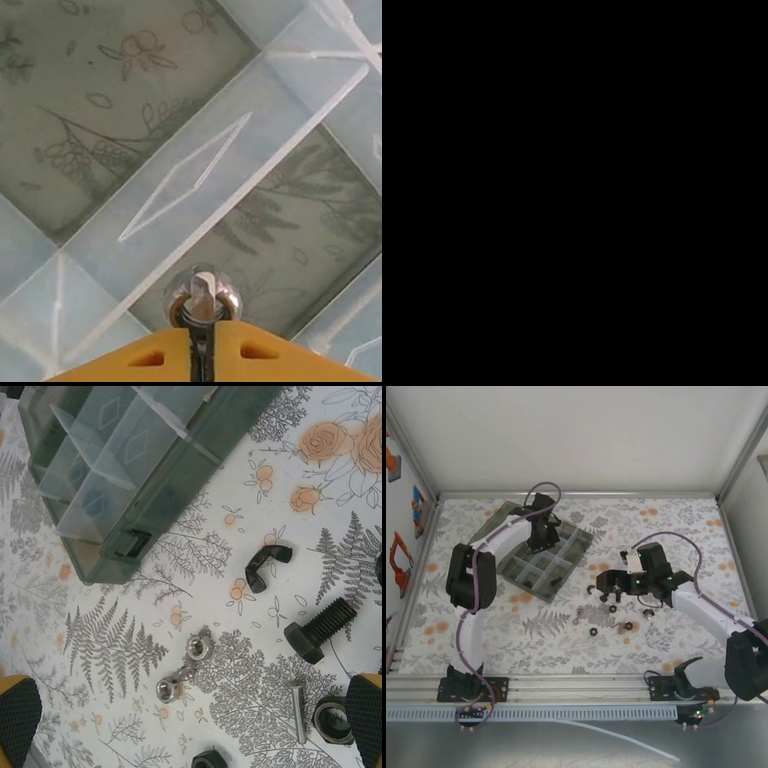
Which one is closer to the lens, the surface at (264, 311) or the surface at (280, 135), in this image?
The surface at (280, 135)
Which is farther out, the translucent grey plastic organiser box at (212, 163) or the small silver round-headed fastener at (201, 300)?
The translucent grey plastic organiser box
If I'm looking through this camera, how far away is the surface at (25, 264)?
11.9cm
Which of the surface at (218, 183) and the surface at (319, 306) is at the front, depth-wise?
The surface at (218, 183)
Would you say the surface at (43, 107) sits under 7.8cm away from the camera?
No
